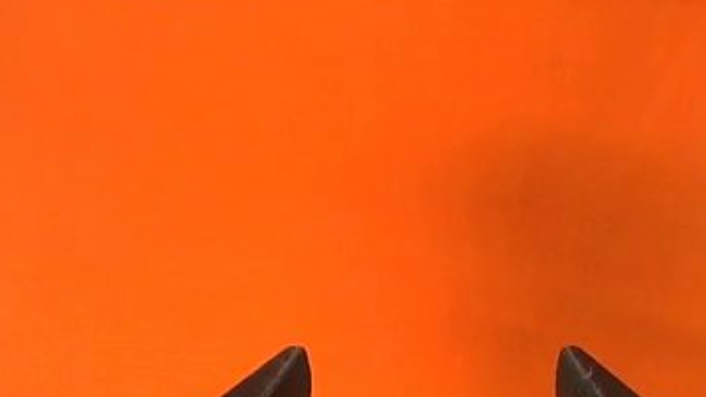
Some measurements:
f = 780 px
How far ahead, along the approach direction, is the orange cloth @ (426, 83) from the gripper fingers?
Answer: 4.7 inches.
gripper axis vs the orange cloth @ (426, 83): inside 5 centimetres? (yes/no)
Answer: yes
